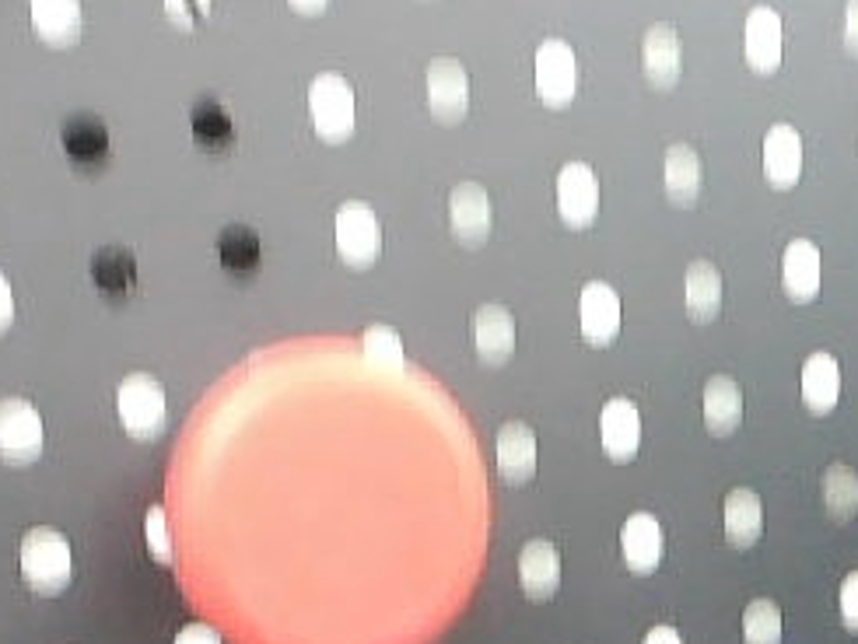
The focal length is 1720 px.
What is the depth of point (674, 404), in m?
0.237
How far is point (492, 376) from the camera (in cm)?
22.8
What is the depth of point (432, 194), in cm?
22.2
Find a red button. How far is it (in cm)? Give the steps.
Pixel: (327, 477)
Edge pixels: (166, 511), (488, 511)
Apparent size = 488 - 166 = 322 px
Real size ≈ 3.8 cm
Depth = focal length × real size / apparent size = 1720 × 3.8 / 322 = 20.3 cm
